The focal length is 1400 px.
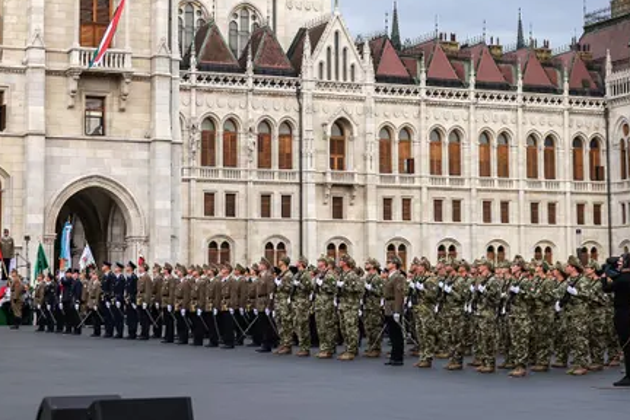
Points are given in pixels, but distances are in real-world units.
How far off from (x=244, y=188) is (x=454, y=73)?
1590 cm

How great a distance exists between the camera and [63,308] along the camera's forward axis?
1415 inches

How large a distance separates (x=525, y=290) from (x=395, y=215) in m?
53.0

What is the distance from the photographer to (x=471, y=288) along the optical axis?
73.8ft

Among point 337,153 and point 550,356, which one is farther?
point 337,153

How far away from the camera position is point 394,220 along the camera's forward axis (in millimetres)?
74186

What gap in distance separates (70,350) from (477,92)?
5352 cm

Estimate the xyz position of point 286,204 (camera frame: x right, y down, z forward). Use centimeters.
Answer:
(-143, -27, 7107)

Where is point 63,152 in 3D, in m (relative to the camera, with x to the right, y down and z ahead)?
(-8.18, -1.88, 45.75)

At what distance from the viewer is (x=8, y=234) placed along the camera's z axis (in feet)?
143

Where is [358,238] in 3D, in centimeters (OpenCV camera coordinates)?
(223, 146, 7288)

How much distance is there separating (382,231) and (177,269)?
41.3 meters

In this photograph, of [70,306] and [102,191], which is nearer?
[70,306]

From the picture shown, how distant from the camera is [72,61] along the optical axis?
45606mm

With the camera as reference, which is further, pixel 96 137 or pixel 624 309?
pixel 96 137

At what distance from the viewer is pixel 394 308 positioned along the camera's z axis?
24.1 m

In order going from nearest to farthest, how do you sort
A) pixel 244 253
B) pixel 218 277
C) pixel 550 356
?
1. pixel 550 356
2. pixel 218 277
3. pixel 244 253

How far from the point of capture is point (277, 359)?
25.2 meters

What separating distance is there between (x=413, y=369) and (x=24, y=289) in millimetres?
20919

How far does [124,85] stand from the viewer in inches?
1836

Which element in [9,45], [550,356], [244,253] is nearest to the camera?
[550,356]

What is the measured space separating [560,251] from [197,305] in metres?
51.4

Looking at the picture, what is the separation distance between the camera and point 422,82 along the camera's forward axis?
247 ft
